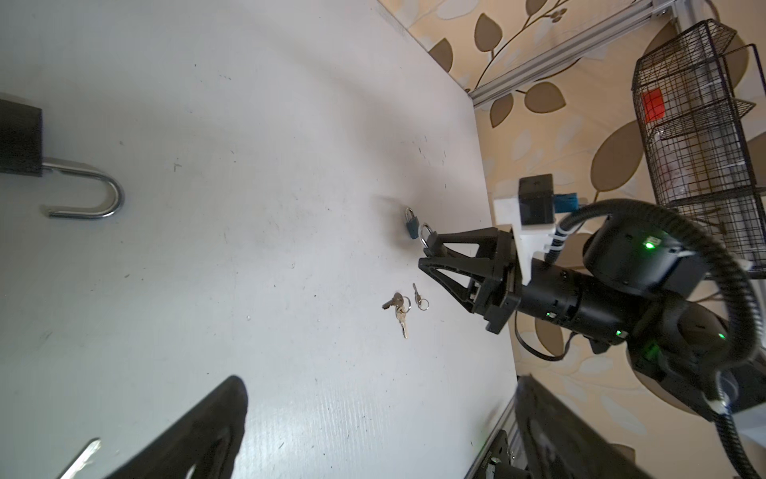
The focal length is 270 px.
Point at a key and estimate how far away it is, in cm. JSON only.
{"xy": [400, 310], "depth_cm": 34.6}
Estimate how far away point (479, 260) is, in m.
0.276
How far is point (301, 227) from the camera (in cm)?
25.4
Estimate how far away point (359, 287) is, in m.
0.299
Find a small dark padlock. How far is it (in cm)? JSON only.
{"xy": [413, 225], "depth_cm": 39.0}
